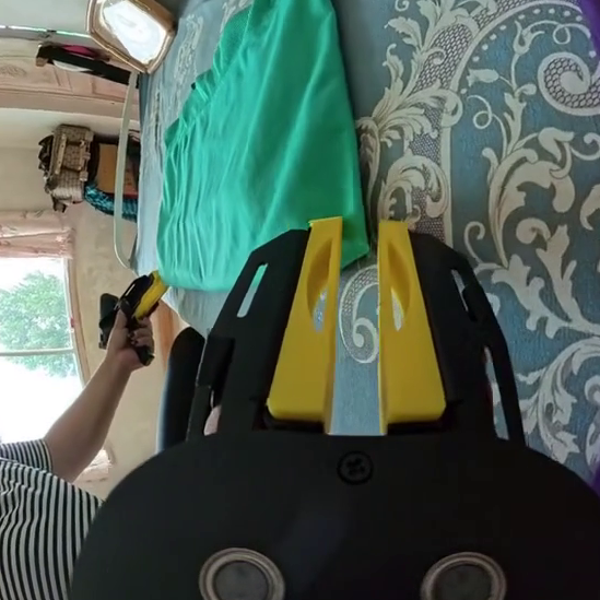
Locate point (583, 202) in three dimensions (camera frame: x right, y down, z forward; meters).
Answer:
(0.167, -0.050, 0.124)

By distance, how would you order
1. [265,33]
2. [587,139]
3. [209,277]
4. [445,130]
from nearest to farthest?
[587,139] < [445,130] < [265,33] < [209,277]

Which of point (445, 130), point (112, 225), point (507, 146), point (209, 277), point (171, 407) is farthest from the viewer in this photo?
point (112, 225)

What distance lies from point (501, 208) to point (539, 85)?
91mm

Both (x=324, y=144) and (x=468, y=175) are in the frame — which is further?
(x=324, y=144)

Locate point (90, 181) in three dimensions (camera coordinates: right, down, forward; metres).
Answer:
(-2.379, -1.134, 2.849)

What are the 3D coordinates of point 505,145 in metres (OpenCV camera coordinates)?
(0.137, -0.100, 0.157)

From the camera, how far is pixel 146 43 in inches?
43.83

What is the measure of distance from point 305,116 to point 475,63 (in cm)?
17.2

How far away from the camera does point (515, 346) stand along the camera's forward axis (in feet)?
0.575

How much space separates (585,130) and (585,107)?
0.052 feet

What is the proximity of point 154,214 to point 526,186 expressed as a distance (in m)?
1.305

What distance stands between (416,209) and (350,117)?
0.390ft

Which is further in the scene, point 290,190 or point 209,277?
point 209,277

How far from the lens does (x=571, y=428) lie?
0.477ft

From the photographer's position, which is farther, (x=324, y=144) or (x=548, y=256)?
(x=324, y=144)

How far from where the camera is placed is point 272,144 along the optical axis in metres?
0.327

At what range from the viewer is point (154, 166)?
46.70 inches

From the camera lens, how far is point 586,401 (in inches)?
5.38

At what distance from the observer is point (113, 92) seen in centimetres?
211.3

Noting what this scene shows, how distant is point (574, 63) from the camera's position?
10.0 cm

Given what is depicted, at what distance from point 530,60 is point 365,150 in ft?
0.556

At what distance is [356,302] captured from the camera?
29.7 cm
